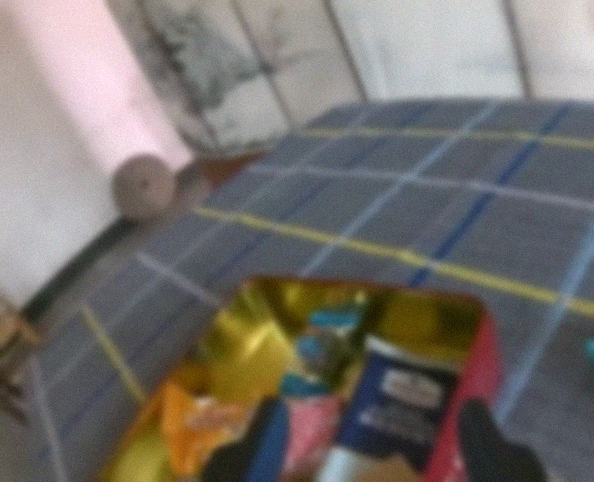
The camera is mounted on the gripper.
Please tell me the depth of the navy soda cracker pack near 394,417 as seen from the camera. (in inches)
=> 7.2
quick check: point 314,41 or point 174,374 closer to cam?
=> point 174,374
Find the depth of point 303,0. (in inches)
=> 45.9
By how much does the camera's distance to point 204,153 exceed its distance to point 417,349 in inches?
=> 78.2
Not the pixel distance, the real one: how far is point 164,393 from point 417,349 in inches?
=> 6.2
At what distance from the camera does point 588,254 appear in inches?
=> 9.3
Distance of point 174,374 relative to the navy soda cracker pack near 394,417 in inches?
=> 5.5
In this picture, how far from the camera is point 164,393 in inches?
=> 9.6
